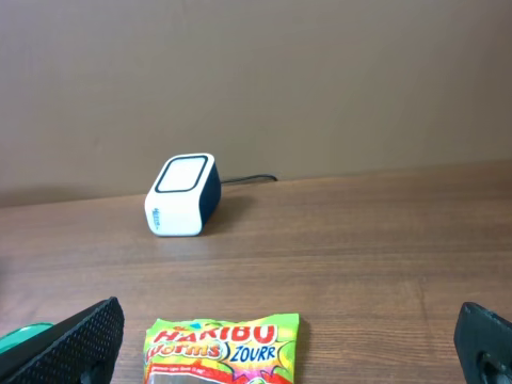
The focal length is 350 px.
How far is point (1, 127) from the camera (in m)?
0.663
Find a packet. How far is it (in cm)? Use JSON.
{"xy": [205, 350], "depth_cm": 27.7}
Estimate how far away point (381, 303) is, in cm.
34.1
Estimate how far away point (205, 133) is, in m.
0.623
